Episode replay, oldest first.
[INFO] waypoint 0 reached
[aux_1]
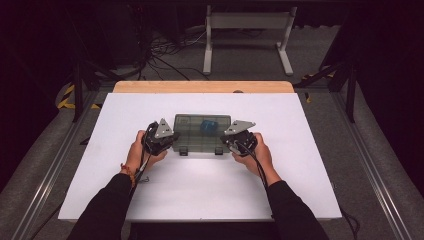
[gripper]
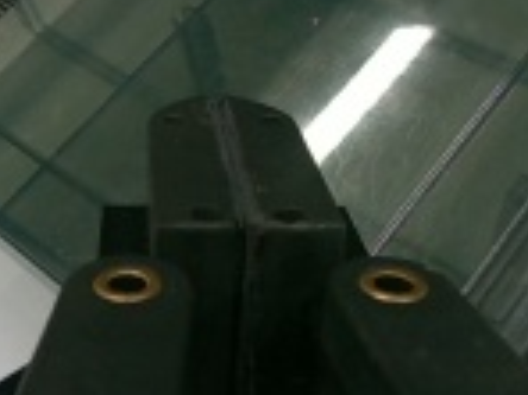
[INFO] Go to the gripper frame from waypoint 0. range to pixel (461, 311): 8 centimeters
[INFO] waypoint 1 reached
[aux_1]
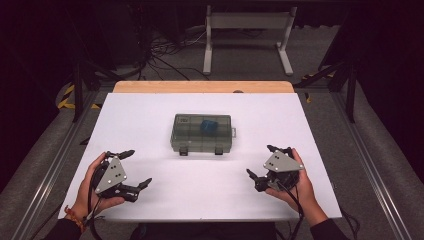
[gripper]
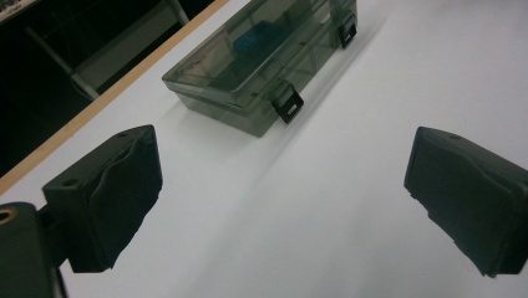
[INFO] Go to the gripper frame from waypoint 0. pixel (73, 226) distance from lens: 16 centimeters
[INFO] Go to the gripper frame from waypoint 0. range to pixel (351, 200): 16 centimeters
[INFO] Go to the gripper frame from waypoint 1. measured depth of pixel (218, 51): 33 centimeters
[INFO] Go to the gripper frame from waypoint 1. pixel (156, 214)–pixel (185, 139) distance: 9 centimeters
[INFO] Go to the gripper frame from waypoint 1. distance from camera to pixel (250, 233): 20 centimeters
